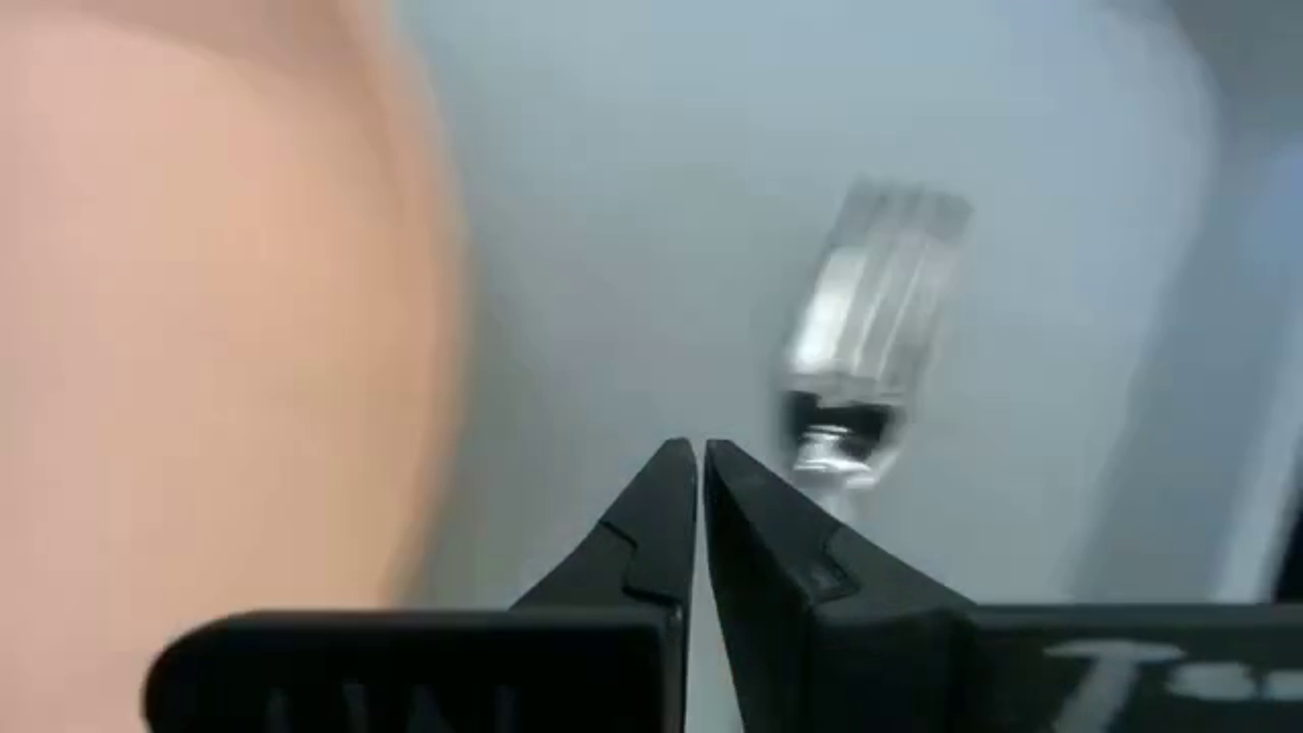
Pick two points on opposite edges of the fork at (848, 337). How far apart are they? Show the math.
Real size ≈ 3.3 cm
Endpoints: (799, 320), (925, 366)
Size in the image = √((925 − 799)² + (366 − 320)²) = 134 px
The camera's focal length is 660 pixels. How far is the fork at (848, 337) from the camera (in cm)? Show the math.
Depth = focal length × real size ÷ size in the image = 660 × 3.3 ÷ 134 = 16.3 cm
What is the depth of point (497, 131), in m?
0.171
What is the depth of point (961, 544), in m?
0.160
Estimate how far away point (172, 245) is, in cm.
16.4
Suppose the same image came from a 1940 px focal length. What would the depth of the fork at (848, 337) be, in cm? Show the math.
Depth = focal length × real size ÷ size in the image = 1940 × 3.3 ÷ 134 = 47.8 cm
